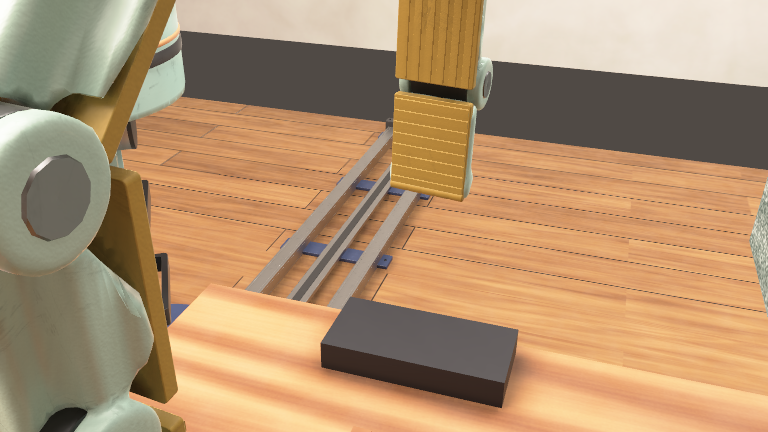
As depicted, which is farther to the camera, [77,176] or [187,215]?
[187,215]

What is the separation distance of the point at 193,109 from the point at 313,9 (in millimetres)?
1196

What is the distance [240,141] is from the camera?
2802 millimetres

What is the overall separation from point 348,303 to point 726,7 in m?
3.403

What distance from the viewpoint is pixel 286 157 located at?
267.0 centimetres

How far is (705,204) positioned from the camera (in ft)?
7.745

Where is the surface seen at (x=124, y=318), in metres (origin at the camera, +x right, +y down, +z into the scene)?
(-0.040, 0.016, 0.111)

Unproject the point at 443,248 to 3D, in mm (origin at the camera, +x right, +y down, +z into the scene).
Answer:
(174, 95, 2100)

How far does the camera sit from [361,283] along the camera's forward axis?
188.0 centimetres

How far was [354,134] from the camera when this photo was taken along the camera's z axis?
9.433 ft

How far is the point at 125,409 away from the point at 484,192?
2.346 m

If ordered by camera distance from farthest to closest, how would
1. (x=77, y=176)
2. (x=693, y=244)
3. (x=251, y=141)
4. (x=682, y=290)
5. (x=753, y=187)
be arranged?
(x=251, y=141)
(x=753, y=187)
(x=693, y=244)
(x=682, y=290)
(x=77, y=176)

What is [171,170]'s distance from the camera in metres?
2.561

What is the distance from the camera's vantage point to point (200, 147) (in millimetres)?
2746

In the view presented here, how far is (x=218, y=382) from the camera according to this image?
0.500m

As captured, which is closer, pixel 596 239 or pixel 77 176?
pixel 77 176

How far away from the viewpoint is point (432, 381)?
0.488 m

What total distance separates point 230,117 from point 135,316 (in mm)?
3015

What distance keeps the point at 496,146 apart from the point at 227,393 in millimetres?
2383

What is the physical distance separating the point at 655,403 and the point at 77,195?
0.470 meters

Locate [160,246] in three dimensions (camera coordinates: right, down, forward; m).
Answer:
(-0.653, 0.089, 2.097)

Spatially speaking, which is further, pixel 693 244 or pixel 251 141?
pixel 251 141

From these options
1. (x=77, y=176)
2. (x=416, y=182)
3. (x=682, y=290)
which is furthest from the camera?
(x=682, y=290)
